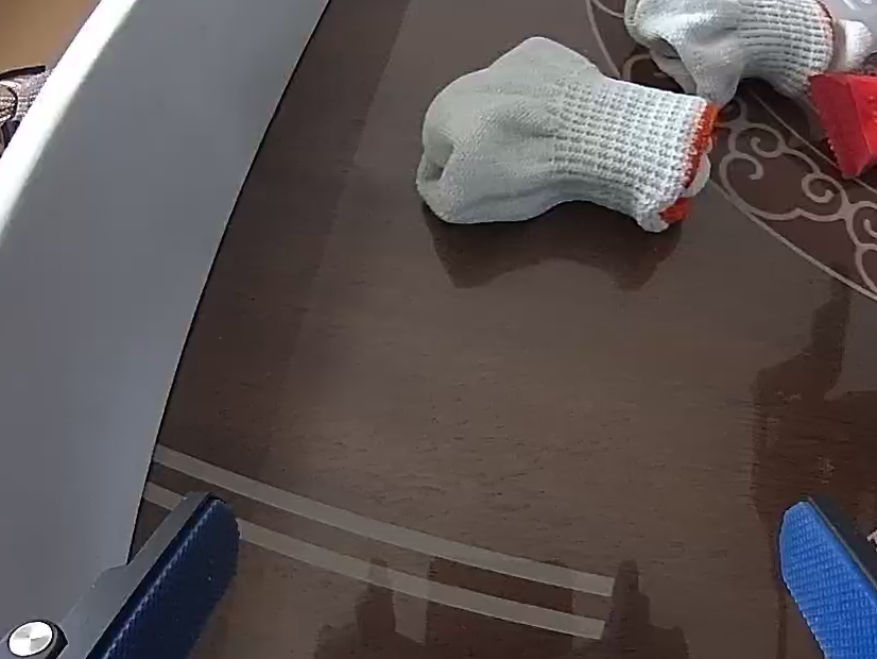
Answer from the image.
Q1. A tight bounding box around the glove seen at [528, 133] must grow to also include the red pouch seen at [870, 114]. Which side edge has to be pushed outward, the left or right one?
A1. right

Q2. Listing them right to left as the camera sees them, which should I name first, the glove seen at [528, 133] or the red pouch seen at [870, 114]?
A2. the red pouch

